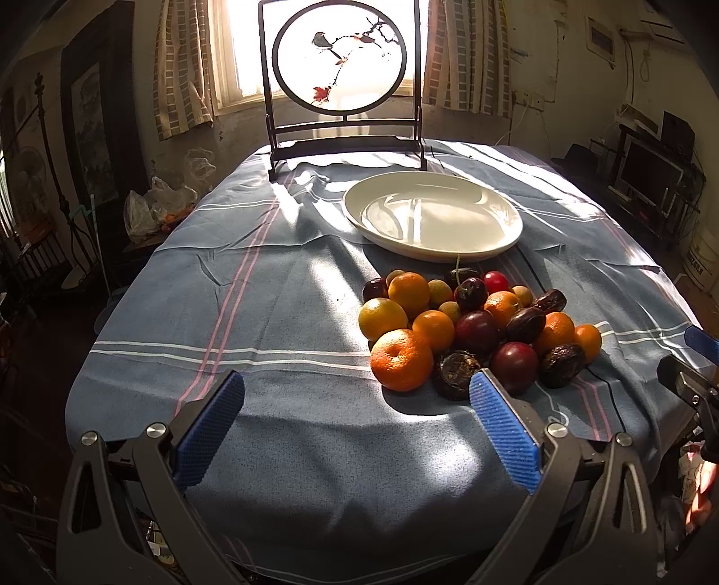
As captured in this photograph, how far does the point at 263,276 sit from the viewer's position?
1.021ft

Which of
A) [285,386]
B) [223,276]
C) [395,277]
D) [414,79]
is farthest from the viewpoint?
[414,79]

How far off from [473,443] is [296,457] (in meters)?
0.114

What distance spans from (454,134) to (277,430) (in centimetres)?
135.7

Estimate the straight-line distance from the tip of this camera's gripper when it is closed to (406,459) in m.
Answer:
0.075

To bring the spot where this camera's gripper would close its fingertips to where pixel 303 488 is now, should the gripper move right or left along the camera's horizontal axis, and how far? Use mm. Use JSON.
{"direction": "left", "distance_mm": 33}

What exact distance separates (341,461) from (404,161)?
0.650 m

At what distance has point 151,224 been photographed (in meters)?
0.962

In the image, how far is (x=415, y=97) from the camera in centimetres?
51.5

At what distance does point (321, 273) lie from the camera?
30.8cm

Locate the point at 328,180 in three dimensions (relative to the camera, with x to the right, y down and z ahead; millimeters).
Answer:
(-58, -232, 522)

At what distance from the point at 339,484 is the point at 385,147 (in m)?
0.663

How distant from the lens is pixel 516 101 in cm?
97.6

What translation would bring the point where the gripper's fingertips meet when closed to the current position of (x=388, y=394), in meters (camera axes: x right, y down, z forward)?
(0.023, 0.039, 0.066)

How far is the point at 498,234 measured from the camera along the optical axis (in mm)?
344

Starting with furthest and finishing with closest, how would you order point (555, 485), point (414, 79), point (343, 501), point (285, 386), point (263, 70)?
point (414, 79)
point (263, 70)
point (285, 386)
point (343, 501)
point (555, 485)

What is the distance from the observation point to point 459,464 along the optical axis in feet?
0.456

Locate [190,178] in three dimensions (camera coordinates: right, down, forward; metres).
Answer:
(-0.789, -0.552, 1.053)

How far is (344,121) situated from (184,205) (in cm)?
90.0

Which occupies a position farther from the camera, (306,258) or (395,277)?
(306,258)

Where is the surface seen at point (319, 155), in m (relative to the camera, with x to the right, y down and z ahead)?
(-0.097, -0.366, 0.651)

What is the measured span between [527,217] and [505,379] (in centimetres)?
36.5

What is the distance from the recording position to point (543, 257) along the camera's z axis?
0.972ft

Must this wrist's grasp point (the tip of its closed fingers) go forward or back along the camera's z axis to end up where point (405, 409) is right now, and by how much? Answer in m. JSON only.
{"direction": "forward", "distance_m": 0.052}

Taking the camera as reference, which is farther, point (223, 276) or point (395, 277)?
point (223, 276)

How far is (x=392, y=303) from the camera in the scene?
0.223 metres

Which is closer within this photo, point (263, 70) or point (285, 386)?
point (285, 386)
